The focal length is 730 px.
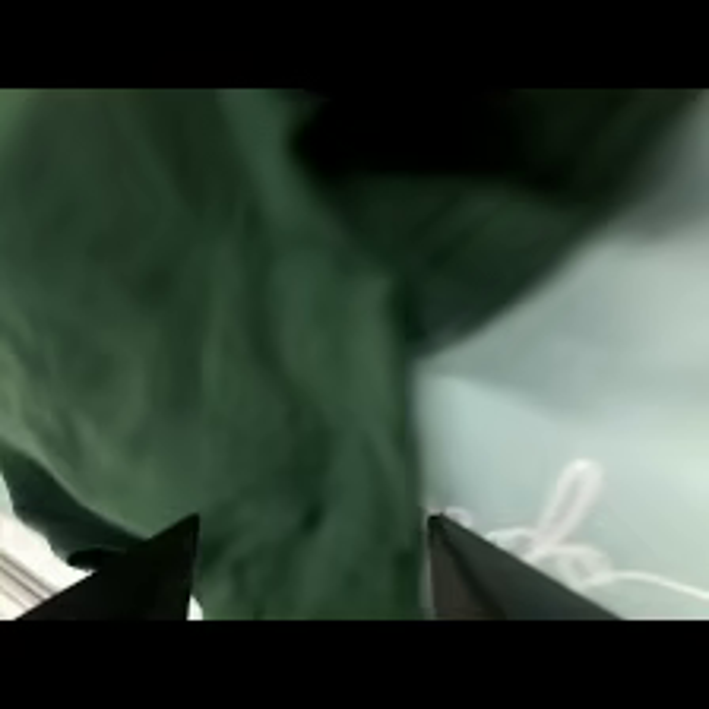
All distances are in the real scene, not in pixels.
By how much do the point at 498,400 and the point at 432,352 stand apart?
0.069ft

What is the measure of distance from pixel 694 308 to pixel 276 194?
4.32 inches

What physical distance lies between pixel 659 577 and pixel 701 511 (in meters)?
0.025

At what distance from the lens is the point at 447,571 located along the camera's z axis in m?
0.179

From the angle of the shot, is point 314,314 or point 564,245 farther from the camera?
point 314,314

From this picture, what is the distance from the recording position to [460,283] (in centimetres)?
17.2

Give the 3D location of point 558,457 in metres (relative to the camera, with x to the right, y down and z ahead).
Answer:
(0.061, 0.015, 0.175)

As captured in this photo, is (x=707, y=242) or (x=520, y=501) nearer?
(x=707, y=242)

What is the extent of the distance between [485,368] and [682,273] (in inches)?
2.04

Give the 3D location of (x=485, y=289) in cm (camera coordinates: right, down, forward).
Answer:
(4.1, -2.4, 16.8)

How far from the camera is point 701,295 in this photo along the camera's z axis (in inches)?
5.34

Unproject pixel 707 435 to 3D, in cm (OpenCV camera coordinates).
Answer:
(8.0, 0.8, 14.7)

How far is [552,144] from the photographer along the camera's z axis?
0.143 meters

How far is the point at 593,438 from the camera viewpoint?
0.166 meters

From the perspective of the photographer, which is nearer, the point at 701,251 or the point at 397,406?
the point at 701,251

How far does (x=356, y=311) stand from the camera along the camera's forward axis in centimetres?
20.0

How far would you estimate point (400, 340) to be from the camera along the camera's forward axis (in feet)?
0.633

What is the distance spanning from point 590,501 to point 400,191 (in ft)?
0.286

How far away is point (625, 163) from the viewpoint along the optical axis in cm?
13.5

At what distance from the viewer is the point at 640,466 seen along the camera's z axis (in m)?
0.161
